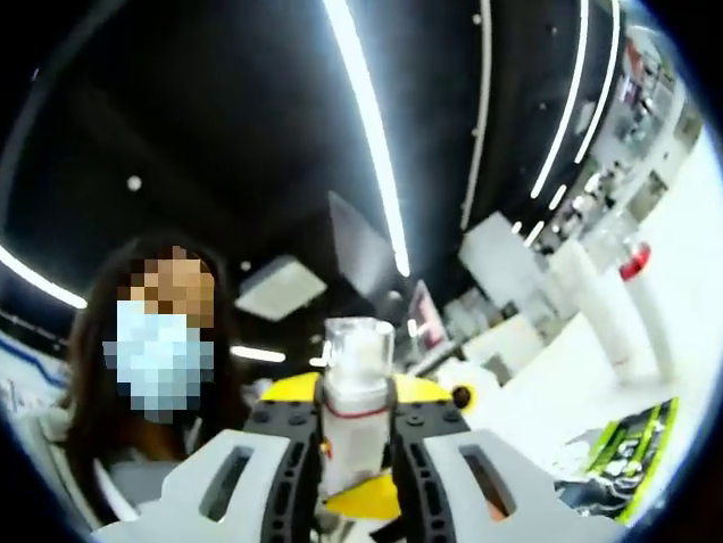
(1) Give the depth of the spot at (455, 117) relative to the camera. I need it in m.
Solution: 2.414 m, roughly.
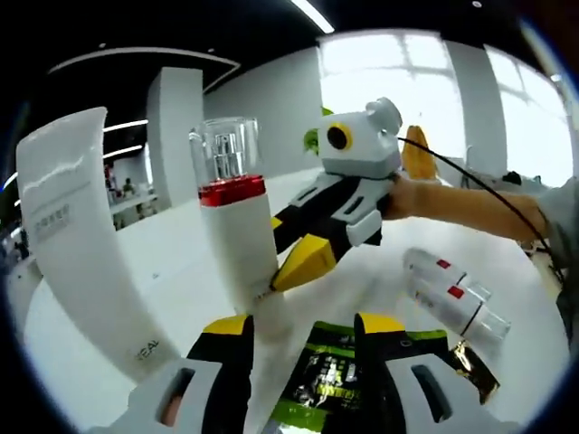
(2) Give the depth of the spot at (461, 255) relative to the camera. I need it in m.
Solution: 0.221 m, roughly.
